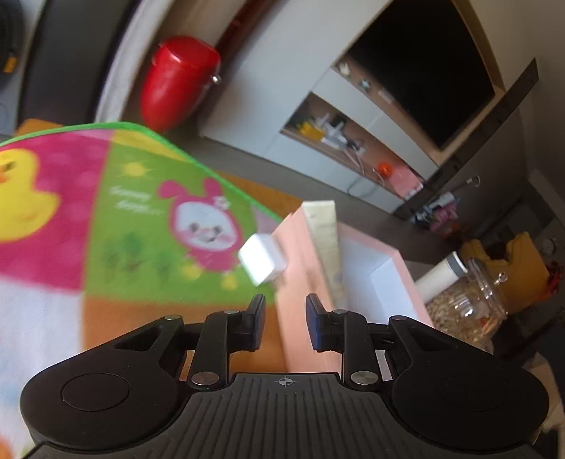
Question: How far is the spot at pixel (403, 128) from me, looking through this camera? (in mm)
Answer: Depth: 2068 millimetres.

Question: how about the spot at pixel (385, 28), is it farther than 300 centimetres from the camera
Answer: No.

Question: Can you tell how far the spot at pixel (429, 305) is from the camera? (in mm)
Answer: 621 millimetres from the camera.

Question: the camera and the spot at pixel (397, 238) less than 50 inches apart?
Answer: No.

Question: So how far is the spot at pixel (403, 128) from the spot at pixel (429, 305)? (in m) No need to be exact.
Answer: Close to 1.92 metres.

